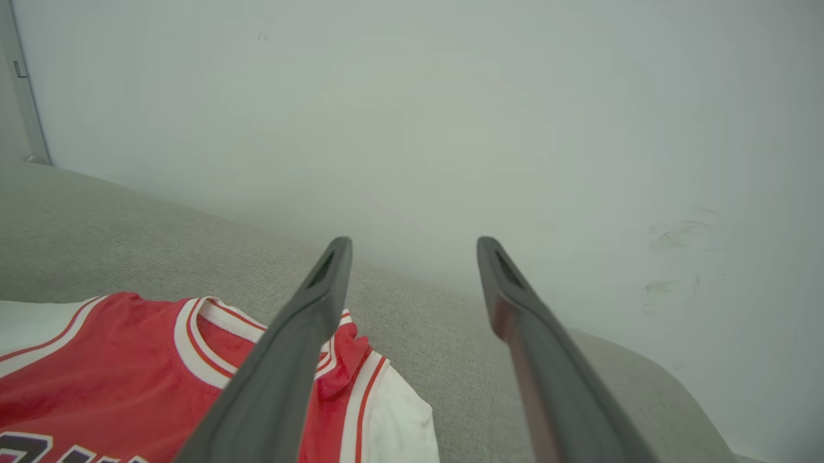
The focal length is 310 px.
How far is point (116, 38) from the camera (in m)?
0.592
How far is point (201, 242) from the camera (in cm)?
38.5
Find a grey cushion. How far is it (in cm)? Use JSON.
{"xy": [95, 240], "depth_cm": 33.8}
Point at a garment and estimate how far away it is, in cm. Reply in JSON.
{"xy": [112, 384], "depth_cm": 20.6}
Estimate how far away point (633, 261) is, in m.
0.520
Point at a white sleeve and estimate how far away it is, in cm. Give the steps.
Location: (402, 428)
Edges: (370, 414), (431, 414)
Apparent size = 431 - 370 = 61 px
Physical size ≈ 4.7 cm
Depth = focal length * physical size / apparent size = 310 * 4.7 / 61 = 23.9 cm
